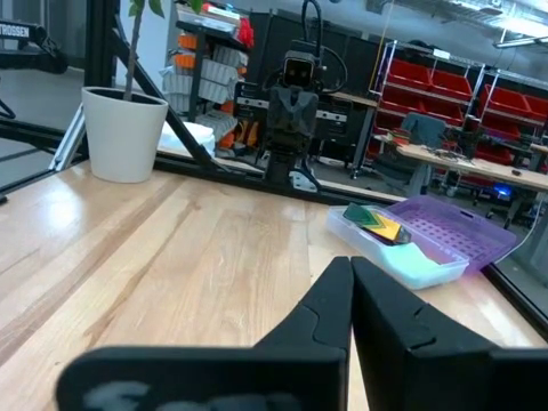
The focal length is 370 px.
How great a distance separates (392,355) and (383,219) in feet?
1.814

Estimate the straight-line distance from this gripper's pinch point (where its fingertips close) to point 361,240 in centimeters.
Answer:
47.6

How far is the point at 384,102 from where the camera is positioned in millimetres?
4187

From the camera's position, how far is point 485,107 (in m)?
3.966

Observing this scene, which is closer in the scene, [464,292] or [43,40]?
[464,292]

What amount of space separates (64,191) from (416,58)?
14.187 ft

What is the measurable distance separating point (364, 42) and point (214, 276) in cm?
422.2

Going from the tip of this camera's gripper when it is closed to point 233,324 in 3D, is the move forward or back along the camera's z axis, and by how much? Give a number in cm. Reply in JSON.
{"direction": "forward", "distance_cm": 25.7}

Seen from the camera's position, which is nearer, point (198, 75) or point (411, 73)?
point (198, 75)

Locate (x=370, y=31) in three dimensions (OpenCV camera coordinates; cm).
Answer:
(123.7, -222.2, 462.2)

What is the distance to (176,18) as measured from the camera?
101.98 inches

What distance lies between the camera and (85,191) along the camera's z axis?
594 mm

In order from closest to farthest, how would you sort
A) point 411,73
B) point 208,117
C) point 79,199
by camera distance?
point 79,199, point 208,117, point 411,73

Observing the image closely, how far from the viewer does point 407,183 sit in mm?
3039

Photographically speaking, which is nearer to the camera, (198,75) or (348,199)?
(348,199)

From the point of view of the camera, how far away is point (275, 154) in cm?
74.7

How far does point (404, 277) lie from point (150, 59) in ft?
9.444

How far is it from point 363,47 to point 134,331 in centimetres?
431.8

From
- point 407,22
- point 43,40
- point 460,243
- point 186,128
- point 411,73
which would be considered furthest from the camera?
point 407,22

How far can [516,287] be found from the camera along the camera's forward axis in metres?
0.514

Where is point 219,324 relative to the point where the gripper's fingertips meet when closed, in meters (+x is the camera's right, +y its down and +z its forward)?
(-0.073, 0.095, 0.253)

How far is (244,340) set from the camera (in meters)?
0.344

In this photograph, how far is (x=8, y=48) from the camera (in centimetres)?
81.5

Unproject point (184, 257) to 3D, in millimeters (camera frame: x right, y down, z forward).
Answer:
(-108, 64, 465)

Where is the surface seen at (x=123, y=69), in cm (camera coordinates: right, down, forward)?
(-26.9, -24.6, 69.9)

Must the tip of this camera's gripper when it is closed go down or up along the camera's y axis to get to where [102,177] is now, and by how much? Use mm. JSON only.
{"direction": "up", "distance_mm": 66}

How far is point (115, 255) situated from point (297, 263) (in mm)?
222
